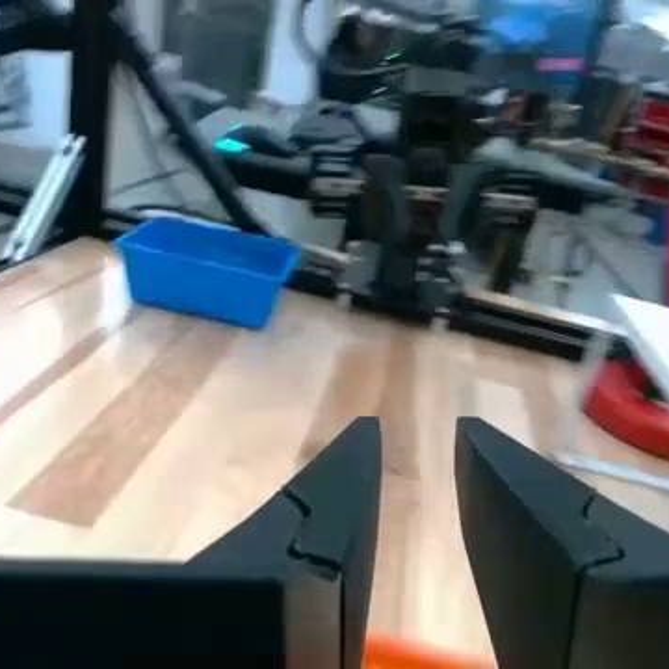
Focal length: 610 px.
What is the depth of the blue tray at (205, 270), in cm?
52.8
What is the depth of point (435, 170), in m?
0.470
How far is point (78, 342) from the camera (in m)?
0.481
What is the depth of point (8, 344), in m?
0.455
